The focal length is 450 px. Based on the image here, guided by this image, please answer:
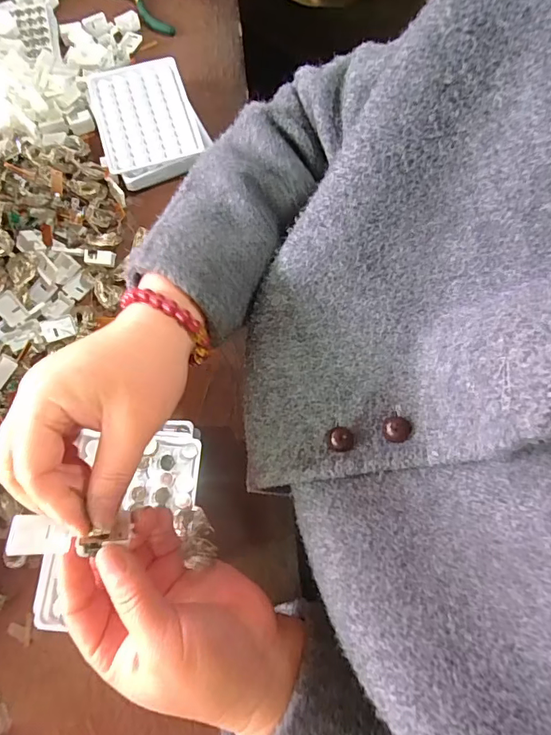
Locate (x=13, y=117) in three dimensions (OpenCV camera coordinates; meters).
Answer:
(-0.267, -0.254, 0.435)

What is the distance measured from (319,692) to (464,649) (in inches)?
3.34

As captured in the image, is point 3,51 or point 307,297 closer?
point 307,297

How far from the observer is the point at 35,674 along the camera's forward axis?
12.88 inches

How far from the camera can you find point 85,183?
43.6 centimetres

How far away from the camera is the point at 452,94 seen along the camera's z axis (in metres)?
0.193

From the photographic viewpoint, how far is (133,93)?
0.458 metres

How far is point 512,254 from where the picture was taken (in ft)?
0.672

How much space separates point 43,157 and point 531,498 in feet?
1.614

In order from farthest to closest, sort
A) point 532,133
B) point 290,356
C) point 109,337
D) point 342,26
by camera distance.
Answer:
point 342,26, point 290,356, point 109,337, point 532,133

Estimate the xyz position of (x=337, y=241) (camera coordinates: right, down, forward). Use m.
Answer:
(0.032, -0.067, 0.236)

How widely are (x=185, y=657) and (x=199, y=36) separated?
0.615 meters

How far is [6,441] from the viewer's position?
217mm

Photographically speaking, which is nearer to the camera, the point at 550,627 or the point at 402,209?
the point at 550,627

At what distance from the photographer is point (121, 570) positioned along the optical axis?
0.218 m

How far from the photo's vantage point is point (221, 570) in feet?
0.874

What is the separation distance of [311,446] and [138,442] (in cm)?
9.4

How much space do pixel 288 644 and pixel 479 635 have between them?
105mm

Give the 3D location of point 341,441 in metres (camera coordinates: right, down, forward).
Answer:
(0.036, 0.040, 0.249)

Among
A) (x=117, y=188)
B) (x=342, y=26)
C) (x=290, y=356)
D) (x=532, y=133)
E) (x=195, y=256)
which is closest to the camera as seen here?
(x=532, y=133)

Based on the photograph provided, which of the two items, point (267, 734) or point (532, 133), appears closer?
point (532, 133)

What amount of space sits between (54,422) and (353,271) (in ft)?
0.556

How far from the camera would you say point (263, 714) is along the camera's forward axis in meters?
0.226
